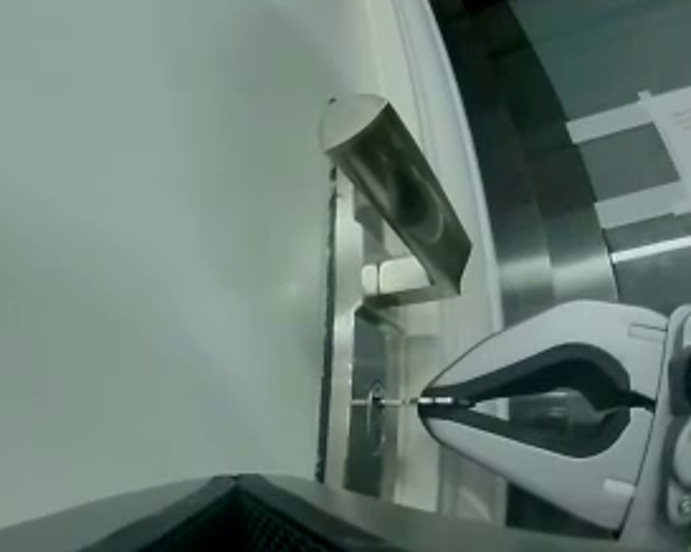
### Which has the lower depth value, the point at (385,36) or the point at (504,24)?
the point at (385,36)

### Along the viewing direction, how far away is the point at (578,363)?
about 17.1 centimeters

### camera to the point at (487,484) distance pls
about 26.7 centimeters

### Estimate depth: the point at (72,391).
about 7.7 centimeters

